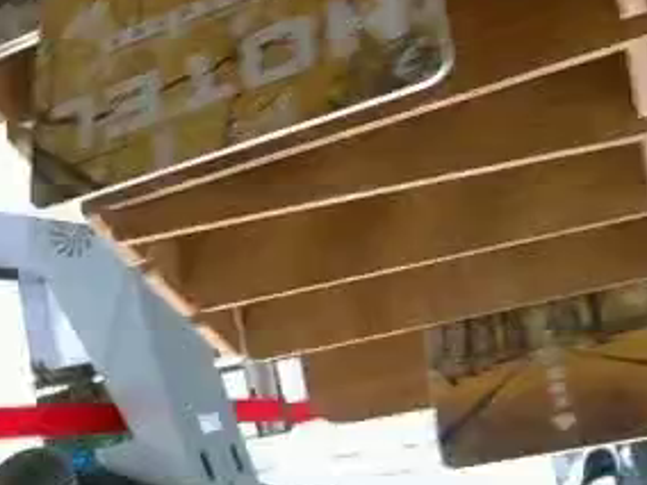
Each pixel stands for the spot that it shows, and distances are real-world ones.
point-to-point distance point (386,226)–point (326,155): 1.2 inches
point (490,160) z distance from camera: 7.0 inches
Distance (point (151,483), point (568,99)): 55.0 inches
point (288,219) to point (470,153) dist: 1.9 inches
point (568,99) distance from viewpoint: 7.1 inches
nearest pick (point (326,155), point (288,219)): Point (326,155)
